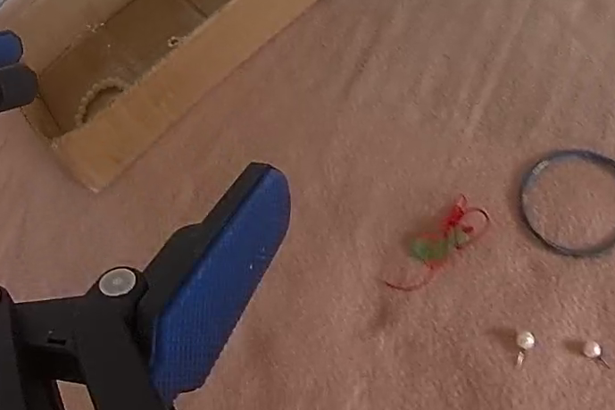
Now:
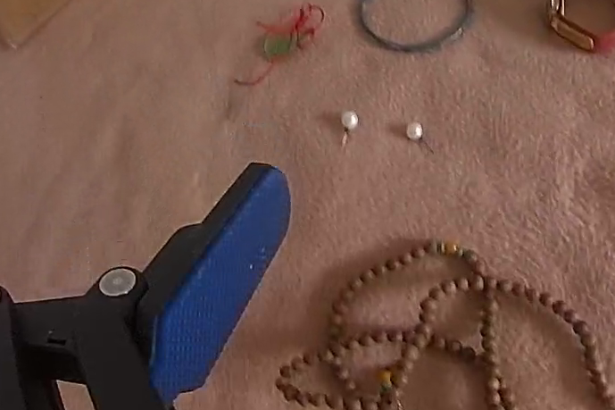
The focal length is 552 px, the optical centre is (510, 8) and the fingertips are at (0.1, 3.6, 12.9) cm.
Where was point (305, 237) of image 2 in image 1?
out of view
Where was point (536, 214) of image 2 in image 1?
out of view
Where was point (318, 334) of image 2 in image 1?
out of view
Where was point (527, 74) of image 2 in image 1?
out of view
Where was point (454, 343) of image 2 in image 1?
out of view
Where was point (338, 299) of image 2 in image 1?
out of view
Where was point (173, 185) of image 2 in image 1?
[329, 398]
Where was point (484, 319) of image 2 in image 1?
out of view
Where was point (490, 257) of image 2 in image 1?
out of view
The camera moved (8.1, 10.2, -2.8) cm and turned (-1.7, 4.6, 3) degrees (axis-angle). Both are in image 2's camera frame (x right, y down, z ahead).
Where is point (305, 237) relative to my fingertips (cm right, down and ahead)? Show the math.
In image 1: out of view, so can't triangulate
Estimated depth ≈ 23.2 cm
Right of the camera ≈ -9.7 cm
Down from the camera ≈ 10.8 cm
From the fingertips = (right, down, depth) - fingertips = (-9.7, 10.8, 23.2) - (0.1, 3.6, 12.9) = (-9.8, 7.2, 10.3) cm
Would the fingertips close on that exact spot? no
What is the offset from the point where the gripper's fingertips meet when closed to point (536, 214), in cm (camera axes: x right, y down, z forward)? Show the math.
In image 1: out of view, so can't triangulate
Estimated depth ≈ 24.9 cm
Right of the camera ≈ 1.2 cm
Down from the camera ≈ 9.8 cm
From the fingertips = (right, down, depth) - fingertips = (1.2, 9.8, 24.9) - (0.1, 3.6, 12.9) = (1.1, 6.2, 12.0) cm
Would the fingertips close on that exact spot? no
